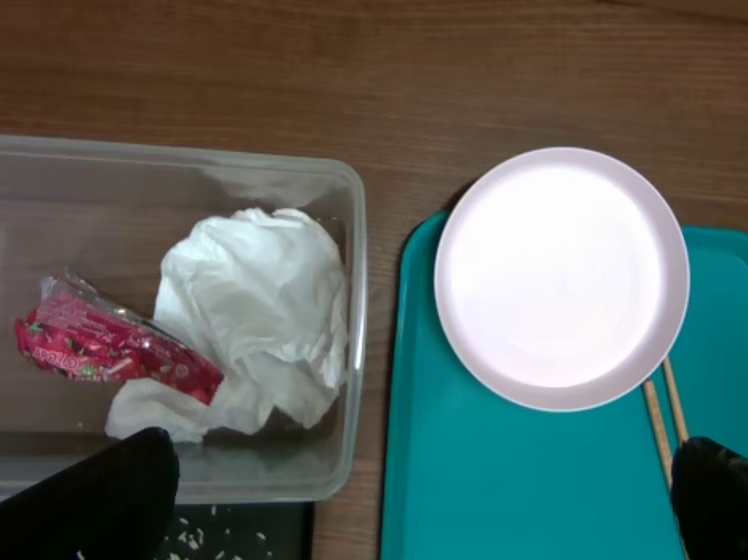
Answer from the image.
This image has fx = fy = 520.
What about the plate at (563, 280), within 0.18 m of the jaw tips?
No
